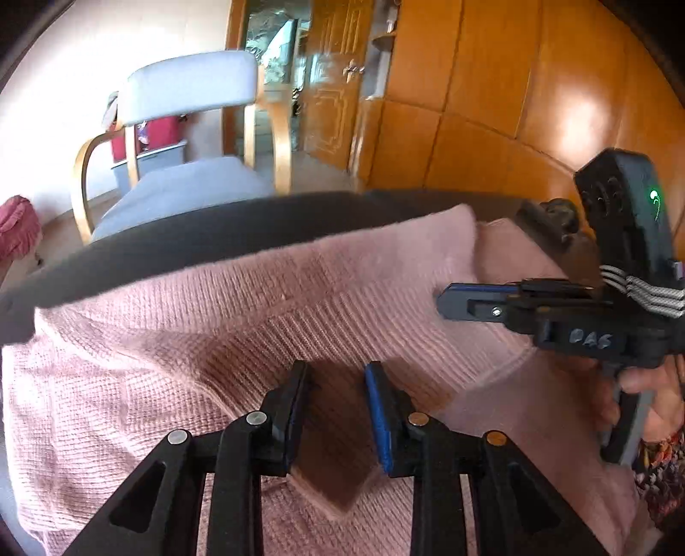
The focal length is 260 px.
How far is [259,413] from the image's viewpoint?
7.8cm

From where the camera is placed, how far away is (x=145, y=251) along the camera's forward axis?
20.2 centimetres

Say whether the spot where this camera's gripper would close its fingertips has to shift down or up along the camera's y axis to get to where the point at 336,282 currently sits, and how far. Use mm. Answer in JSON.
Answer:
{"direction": "up", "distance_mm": 44}

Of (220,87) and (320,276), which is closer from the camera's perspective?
(320,276)

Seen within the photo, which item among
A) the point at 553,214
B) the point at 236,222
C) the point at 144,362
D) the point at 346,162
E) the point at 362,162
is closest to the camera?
the point at 144,362

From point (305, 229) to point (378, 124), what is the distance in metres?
1.441

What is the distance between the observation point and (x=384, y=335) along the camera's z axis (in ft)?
0.452

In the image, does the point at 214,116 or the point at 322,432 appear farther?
the point at 214,116

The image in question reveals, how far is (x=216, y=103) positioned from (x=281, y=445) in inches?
37.21

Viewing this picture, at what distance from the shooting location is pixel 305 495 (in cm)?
8.6

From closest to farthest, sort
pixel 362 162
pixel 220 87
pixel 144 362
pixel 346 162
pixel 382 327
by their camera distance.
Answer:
pixel 144 362, pixel 382 327, pixel 220 87, pixel 362 162, pixel 346 162

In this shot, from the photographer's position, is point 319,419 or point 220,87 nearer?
point 319,419

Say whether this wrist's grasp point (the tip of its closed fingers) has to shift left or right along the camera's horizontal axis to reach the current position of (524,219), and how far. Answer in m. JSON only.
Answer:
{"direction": "right", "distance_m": 0.409}

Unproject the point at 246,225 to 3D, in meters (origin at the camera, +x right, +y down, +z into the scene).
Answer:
(-0.093, -0.074, 0.249)

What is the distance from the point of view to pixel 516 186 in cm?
85.4

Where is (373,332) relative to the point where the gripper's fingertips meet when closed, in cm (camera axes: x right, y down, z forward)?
(1.9, -1.7, 0.8)

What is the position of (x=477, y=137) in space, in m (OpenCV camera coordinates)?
(0.620, -0.718, 0.892)

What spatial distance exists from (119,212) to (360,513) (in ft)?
2.235

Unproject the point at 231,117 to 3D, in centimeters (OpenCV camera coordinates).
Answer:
(-95.9, -162.2, 181.0)

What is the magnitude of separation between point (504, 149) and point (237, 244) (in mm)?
1155

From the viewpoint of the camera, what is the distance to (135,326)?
4.33 inches

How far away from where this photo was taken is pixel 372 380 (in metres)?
0.104

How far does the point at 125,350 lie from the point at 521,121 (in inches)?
50.37

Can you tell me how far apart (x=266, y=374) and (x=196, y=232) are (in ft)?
0.629

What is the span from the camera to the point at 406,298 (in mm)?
155

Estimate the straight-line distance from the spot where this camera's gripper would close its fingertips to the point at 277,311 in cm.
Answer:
4.2

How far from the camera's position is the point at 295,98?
2434 mm
